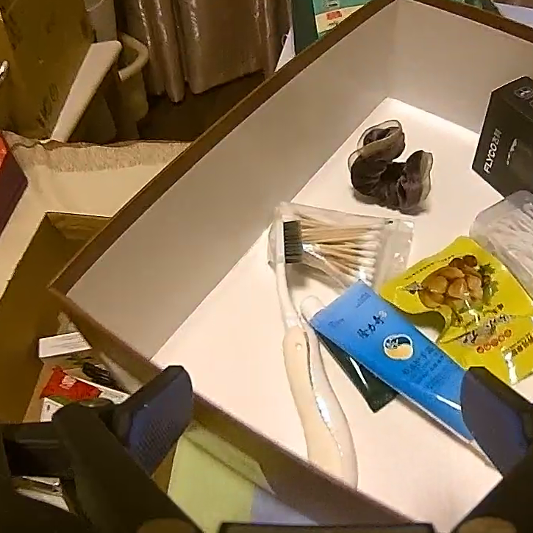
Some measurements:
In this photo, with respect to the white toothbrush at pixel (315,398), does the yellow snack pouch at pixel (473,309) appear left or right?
Right
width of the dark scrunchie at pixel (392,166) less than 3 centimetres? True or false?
False
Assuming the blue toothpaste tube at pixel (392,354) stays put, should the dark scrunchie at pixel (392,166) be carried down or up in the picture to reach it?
Down
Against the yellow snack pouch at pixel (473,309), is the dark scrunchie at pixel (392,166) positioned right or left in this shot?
Left
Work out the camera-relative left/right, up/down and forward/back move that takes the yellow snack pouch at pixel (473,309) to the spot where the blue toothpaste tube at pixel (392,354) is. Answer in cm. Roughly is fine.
5 centimetres to the left / 2 centimetres down / 2 centimetres back
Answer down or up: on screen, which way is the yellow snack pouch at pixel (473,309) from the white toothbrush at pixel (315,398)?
Up
